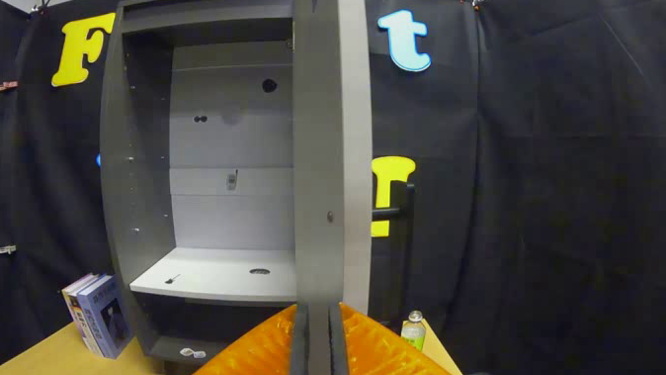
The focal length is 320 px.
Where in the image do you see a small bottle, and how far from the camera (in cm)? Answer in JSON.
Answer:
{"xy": [413, 329], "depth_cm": 65.5}

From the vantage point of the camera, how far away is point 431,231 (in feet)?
3.653

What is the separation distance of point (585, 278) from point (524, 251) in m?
0.255

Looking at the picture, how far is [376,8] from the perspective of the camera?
101.3cm

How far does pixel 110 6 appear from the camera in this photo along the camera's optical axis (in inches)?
28.55

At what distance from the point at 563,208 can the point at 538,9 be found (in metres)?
0.739

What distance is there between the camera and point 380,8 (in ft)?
3.332

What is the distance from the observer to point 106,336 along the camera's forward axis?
0.598 metres

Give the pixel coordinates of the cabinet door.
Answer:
[331,126]

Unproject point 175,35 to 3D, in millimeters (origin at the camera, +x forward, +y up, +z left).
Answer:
(571, 376, 343)

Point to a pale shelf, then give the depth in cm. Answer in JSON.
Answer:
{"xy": [212, 274], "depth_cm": 63.3}

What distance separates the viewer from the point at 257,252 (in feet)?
2.609

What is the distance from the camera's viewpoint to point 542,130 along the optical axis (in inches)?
32.55

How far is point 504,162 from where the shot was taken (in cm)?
98.7

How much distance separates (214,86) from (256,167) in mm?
268

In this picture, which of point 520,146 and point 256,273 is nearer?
point 256,273

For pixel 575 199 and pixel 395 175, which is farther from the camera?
pixel 395 175

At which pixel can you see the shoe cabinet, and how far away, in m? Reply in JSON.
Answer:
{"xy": [208, 165], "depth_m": 0.781}

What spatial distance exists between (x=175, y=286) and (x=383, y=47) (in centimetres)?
102.9

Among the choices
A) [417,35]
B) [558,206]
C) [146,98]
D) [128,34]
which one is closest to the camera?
[128,34]

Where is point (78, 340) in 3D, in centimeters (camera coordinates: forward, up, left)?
(62.6, -54.5, 74.2)
